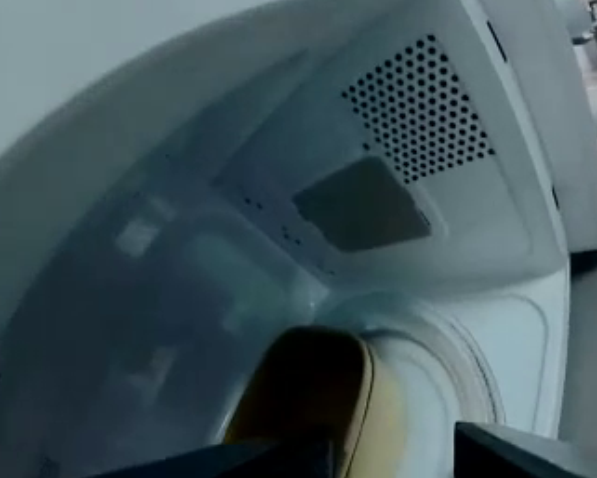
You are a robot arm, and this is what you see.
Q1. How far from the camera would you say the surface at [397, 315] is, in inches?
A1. 8.5 inches.

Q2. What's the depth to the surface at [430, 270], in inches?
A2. 8.0 inches.

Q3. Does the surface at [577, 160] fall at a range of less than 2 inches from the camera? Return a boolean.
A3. False

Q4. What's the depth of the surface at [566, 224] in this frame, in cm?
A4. 13.8 centimeters.

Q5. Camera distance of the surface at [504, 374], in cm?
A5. 12.4 centimeters.

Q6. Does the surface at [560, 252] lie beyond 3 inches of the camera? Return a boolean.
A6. True

